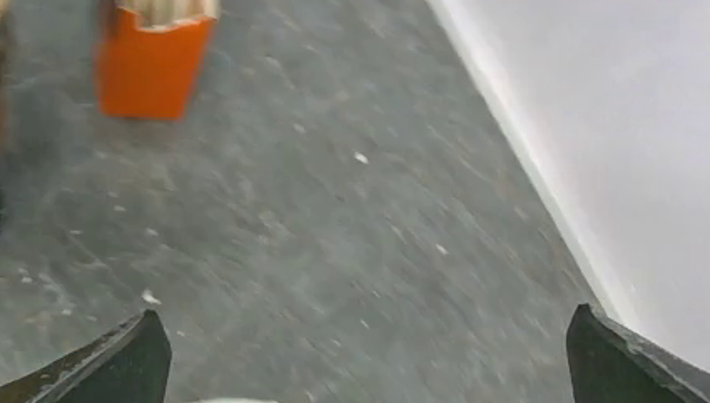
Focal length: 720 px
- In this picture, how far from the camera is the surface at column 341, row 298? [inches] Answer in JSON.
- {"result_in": 21.0}
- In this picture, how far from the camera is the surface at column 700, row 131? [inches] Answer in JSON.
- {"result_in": 21.3}
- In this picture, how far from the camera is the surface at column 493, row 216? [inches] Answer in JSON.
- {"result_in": 24.4}
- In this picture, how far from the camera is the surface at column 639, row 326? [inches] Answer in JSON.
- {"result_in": 25.1}
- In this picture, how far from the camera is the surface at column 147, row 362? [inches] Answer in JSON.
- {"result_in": 5.3}
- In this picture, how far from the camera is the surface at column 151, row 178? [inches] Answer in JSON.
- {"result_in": 20.1}
